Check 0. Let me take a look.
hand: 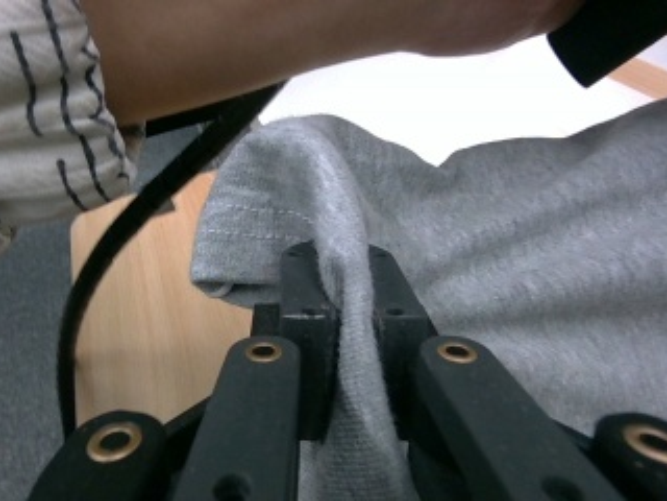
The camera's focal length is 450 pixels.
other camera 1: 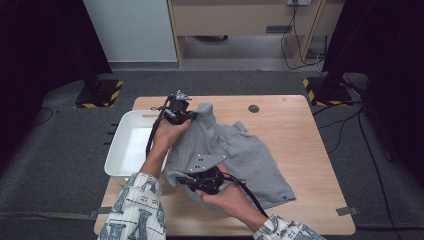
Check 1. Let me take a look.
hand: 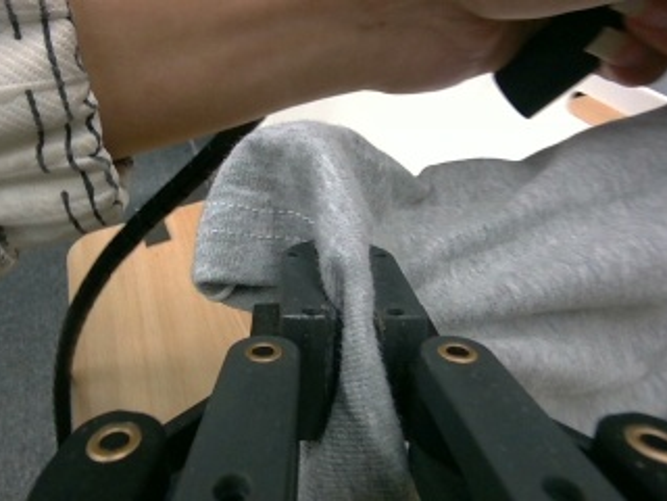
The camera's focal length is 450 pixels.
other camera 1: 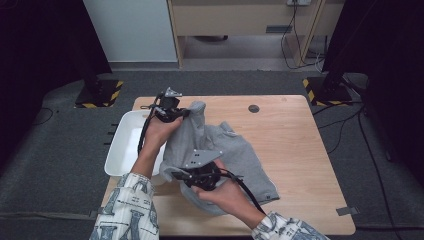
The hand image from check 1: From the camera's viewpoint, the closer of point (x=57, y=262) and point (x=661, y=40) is point (x=661, y=40).
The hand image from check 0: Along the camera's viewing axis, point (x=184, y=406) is 241 mm out.
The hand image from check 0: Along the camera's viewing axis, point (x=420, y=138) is 414 mm out.
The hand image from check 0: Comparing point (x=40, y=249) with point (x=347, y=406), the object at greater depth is point (x=40, y=249).
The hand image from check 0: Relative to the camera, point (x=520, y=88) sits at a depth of 468 mm.
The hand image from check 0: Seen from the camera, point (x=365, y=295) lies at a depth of 87 mm.
